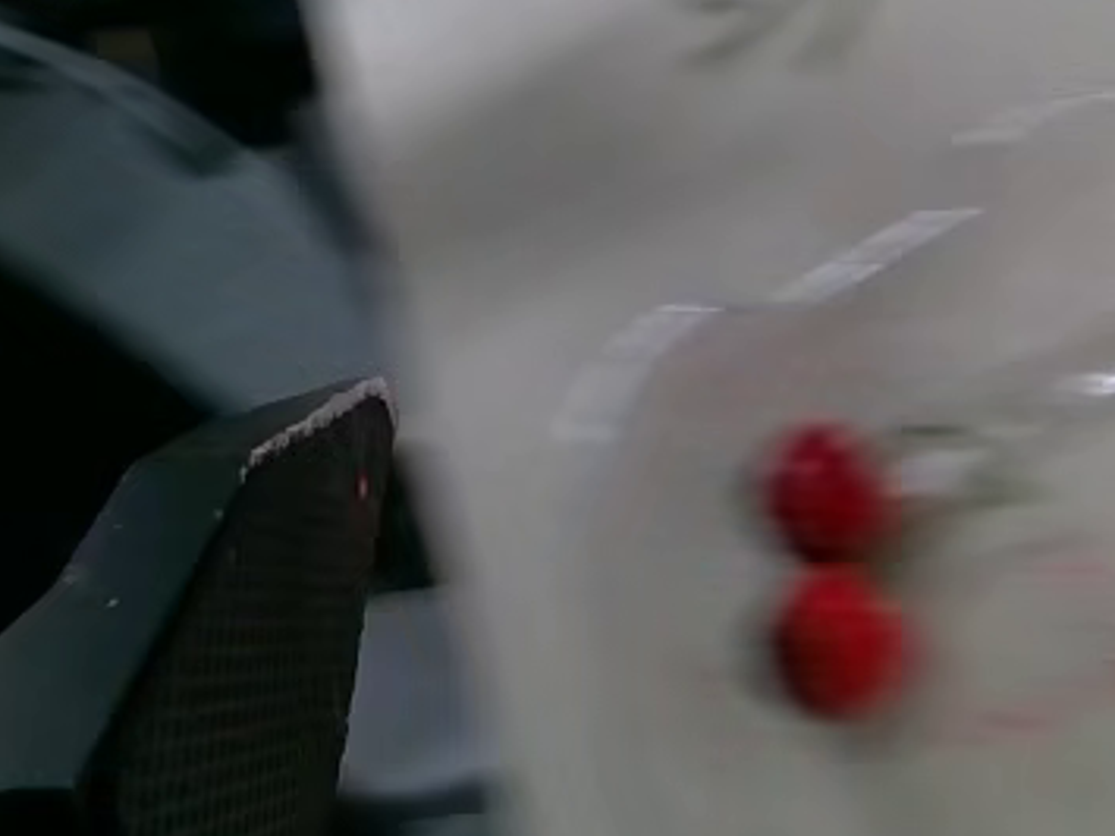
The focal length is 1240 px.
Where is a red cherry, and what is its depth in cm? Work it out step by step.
Location: (843, 639)
Edges: (841, 567), (841, 718)
Size in pixels = 718 - 567 = 151 px
Physical size ≈ 3.2 cm
Depth = focal length * physical size / size in pixels = 1240 * 3.2 / 151 = 26.3 cm
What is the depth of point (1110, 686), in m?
0.249
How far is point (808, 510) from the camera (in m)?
0.279
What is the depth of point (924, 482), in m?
0.284
